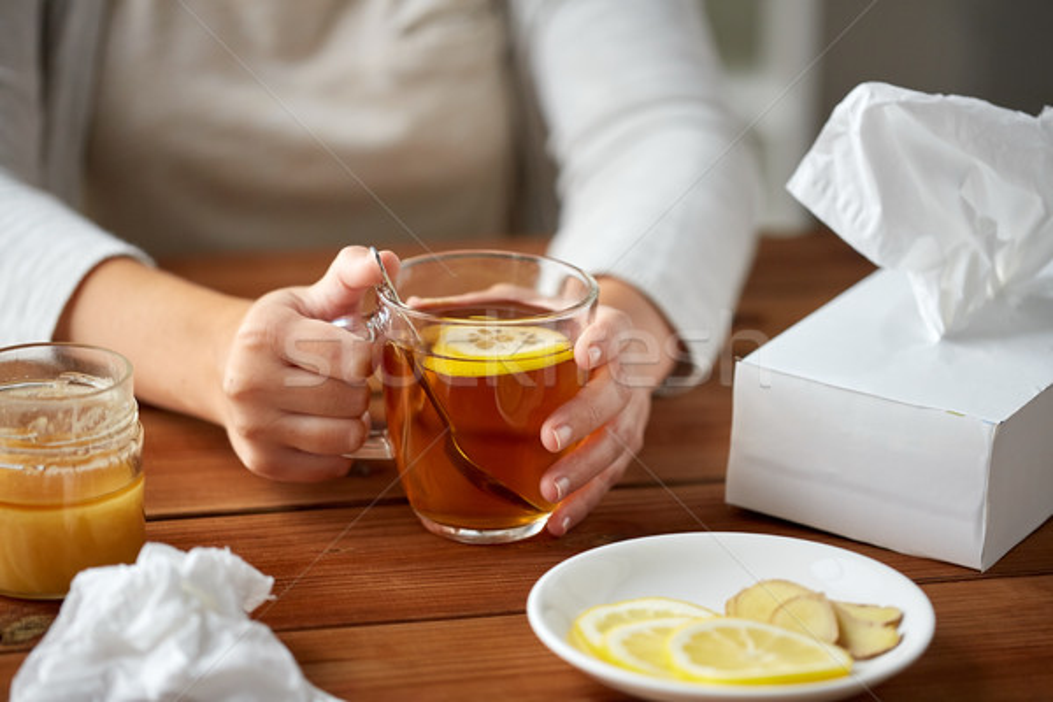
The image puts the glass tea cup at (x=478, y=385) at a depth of 72 cm.
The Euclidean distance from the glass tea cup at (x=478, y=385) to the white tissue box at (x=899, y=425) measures 17 cm.
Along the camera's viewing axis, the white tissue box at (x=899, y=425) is 74 cm out.
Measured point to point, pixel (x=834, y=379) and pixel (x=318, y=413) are 21 cm apart.
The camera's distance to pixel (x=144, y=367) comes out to 85 cm.
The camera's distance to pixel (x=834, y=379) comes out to 76 cm.
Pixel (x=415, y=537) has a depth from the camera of 75 cm.
